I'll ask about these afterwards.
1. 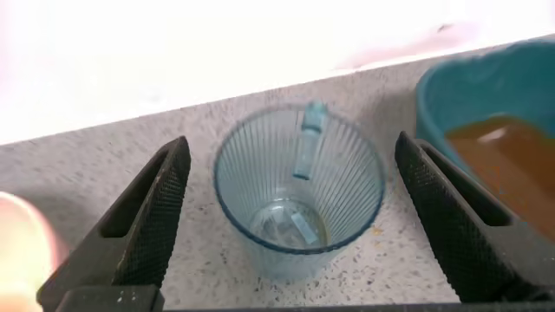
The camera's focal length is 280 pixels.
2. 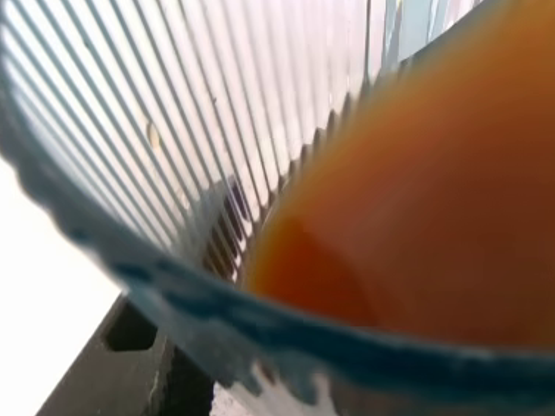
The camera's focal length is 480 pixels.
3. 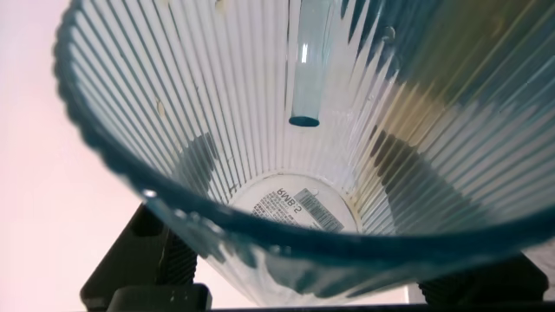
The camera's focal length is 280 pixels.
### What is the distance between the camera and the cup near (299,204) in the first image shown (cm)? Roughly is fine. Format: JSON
{"value_cm": 24}

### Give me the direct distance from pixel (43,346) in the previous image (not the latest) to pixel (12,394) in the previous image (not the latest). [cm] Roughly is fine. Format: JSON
{"value_cm": 5}

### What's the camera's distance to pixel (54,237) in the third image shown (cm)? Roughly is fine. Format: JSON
{"value_cm": 28}

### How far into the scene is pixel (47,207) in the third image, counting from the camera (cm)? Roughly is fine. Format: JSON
{"value_cm": 28}

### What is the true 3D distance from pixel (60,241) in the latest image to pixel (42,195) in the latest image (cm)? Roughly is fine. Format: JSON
{"value_cm": 5}

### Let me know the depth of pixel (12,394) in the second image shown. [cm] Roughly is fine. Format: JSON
{"value_cm": 35}

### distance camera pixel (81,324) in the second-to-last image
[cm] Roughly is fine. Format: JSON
{"value_cm": 34}

